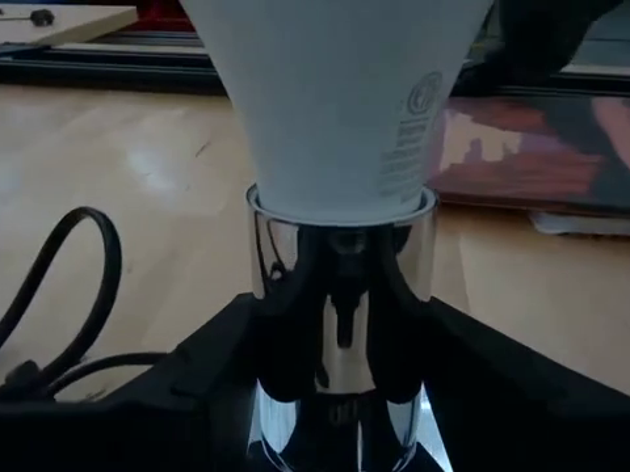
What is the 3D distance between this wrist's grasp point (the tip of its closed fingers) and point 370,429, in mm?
28

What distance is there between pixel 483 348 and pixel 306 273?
34 mm

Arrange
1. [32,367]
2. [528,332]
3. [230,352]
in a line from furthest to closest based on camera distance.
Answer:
[528,332], [32,367], [230,352]

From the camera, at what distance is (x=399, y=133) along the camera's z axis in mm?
68

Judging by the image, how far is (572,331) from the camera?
16.7cm

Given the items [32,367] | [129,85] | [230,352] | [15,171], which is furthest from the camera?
[129,85]

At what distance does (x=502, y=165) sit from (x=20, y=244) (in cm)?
26.3

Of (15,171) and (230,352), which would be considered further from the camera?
(15,171)

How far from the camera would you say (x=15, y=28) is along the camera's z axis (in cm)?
60.9

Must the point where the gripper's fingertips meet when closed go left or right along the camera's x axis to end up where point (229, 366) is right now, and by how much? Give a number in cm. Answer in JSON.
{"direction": "left", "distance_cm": 2.0}

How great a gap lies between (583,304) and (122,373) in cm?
18.5

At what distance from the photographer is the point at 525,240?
0.701 ft

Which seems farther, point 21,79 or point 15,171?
point 21,79

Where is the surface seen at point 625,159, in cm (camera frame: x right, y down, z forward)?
(16.9, -4.2, 23.7)

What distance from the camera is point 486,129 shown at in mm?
284

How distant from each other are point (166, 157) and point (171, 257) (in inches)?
4.51

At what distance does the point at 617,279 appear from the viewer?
19.1cm

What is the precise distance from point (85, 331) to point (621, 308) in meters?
0.214

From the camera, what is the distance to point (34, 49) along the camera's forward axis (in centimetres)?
45.3

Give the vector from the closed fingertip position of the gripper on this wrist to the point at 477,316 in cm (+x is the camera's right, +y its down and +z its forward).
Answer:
(5.9, 1.2, 6.3)

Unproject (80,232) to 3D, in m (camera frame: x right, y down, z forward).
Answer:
(-0.124, -0.002, 0.219)

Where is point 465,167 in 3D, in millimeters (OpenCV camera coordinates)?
(86, -40, 248)

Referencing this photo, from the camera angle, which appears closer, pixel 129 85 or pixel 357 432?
pixel 357 432

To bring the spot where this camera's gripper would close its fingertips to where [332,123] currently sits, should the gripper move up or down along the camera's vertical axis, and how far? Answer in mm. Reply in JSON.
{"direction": "up", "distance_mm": 37}

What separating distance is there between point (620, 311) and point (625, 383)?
3.8 cm

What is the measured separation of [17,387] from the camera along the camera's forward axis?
13.7 centimetres

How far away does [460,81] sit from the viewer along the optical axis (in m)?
0.343
